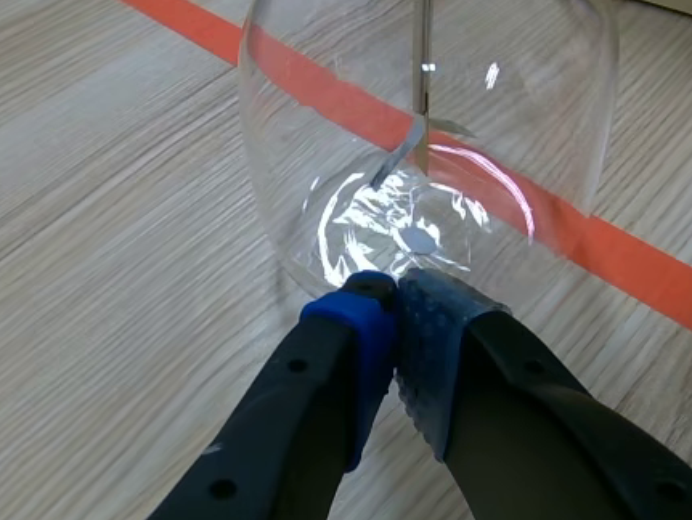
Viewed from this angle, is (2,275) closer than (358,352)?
No

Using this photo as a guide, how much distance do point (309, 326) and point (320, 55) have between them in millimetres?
61

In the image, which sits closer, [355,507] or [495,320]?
[495,320]

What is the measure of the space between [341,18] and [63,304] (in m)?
0.128

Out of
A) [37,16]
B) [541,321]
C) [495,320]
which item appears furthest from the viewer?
[37,16]

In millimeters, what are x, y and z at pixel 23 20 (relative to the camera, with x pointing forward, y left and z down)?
(303, 155, -115)

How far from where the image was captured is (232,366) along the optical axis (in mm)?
177

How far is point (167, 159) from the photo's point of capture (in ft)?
0.761

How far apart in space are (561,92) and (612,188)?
0.245 feet

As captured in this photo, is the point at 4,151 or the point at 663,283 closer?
the point at 663,283

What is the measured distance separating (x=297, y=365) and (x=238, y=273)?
0.107 metres

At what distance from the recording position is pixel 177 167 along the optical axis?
22.9 centimetres

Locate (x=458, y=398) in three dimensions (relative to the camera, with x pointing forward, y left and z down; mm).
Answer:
(106, -19, 24)

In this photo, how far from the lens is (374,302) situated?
11.4cm

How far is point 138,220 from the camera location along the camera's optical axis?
215 millimetres

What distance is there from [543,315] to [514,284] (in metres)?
0.012

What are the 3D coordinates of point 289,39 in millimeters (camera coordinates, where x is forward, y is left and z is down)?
(135, 12, -47)

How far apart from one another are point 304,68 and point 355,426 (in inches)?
2.98

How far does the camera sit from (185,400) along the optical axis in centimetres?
17.3

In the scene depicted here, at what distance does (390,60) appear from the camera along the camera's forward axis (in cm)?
13.0

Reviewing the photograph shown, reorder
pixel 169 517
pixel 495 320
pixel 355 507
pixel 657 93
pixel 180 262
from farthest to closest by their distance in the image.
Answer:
pixel 657 93
pixel 180 262
pixel 355 507
pixel 495 320
pixel 169 517

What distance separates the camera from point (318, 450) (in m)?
0.086

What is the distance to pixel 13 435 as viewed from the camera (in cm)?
17.1
